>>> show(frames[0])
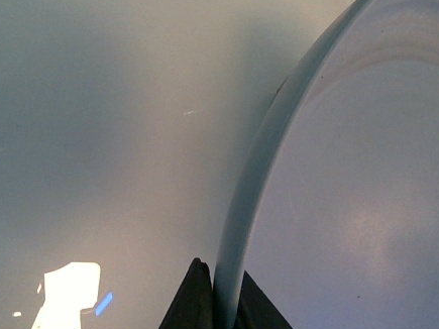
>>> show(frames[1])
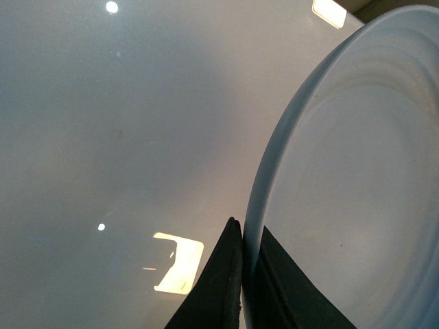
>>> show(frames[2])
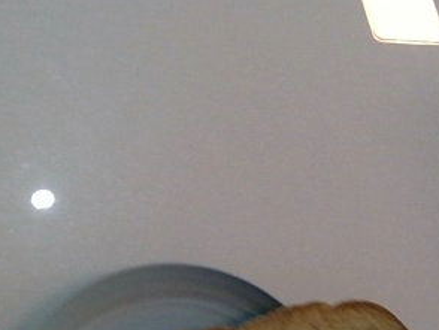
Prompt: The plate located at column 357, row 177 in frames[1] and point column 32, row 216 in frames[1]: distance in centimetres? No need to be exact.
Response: 30

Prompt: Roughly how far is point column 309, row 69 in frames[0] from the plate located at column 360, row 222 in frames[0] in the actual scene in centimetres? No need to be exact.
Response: 7

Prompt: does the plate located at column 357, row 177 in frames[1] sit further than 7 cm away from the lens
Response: Yes

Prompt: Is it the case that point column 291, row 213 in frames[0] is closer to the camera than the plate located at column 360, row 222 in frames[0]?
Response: Yes

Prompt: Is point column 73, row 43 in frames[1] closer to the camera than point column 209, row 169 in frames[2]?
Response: Yes

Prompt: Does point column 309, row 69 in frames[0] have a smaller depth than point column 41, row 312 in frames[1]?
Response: Yes

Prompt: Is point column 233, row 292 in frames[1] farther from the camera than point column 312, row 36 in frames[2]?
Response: No

